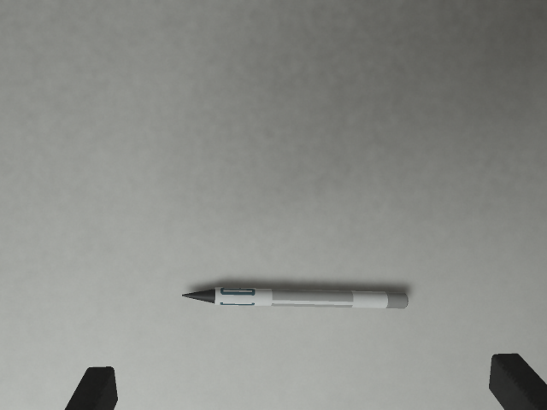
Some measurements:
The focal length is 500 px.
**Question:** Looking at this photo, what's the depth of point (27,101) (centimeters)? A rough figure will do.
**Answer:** 23

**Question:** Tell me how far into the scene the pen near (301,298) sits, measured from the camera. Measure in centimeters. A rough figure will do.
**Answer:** 23

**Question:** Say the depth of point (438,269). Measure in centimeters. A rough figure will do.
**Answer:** 26

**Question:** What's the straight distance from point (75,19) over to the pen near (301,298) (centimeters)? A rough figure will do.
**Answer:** 17

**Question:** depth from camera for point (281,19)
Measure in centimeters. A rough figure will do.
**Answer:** 26

